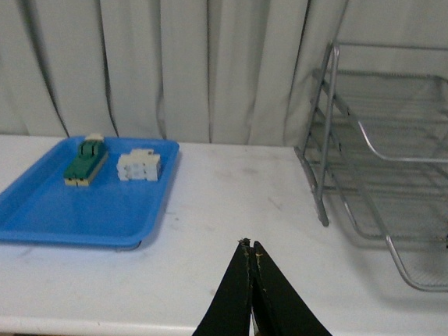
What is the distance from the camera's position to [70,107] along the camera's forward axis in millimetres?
706

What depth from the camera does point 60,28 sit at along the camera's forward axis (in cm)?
60.9

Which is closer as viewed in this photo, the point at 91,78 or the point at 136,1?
the point at 136,1

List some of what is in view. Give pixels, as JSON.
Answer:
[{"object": "rack", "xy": [357, 132]}]

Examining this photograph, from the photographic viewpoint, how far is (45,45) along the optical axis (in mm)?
630

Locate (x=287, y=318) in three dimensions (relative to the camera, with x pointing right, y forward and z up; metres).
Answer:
(0.014, 0.067, -0.032)

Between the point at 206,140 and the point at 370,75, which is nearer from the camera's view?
the point at 370,75

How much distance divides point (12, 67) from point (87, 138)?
204 millimetres

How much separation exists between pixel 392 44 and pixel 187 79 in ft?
1.34

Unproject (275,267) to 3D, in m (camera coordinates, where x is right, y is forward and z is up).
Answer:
(0.014, 0.086, -0.027)

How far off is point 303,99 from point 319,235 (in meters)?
0.32

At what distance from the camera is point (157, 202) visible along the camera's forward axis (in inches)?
19.86

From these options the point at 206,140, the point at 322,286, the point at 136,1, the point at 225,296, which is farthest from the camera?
the point at 206,140

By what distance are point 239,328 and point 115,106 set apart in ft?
2.32

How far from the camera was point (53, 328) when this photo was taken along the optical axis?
0.34 meters

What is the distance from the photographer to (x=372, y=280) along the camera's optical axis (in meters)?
0.42

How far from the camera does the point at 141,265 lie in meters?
0.42

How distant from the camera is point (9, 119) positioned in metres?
0.73
